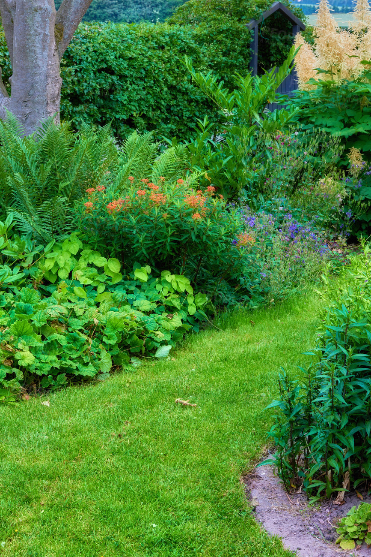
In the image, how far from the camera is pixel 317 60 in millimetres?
7668

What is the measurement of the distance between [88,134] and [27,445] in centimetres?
369

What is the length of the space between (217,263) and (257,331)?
2.20 feet

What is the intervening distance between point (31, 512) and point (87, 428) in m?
0.76

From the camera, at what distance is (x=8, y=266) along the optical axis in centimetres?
446

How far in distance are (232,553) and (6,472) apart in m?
1.22

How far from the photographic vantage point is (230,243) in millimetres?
4934

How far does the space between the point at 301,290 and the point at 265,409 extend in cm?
215

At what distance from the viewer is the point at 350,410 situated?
96.9 inches

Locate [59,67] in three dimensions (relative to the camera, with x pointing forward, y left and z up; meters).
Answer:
(6.57, 1.47, 2.46)

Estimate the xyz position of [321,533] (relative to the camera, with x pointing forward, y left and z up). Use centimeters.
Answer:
(248, -57, -107)

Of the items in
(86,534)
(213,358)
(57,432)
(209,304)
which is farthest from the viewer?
(209,304)

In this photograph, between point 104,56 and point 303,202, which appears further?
point 104,56

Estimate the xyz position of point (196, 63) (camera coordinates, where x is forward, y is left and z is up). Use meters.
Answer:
(12.80, -0.24, 4.84)

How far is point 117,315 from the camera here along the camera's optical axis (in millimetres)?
4204

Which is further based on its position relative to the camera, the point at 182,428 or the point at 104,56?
the point at 104,56

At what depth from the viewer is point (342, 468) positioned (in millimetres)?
2515

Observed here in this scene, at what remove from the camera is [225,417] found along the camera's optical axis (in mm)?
3408

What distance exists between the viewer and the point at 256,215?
19.3 feet

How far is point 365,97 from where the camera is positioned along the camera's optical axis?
273 inches

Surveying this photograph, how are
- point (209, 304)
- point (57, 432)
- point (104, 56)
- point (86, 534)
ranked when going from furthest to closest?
point (104, 56), point (209, 304), point (57, 432), point (86, 534)

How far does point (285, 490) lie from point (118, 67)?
9155 mm
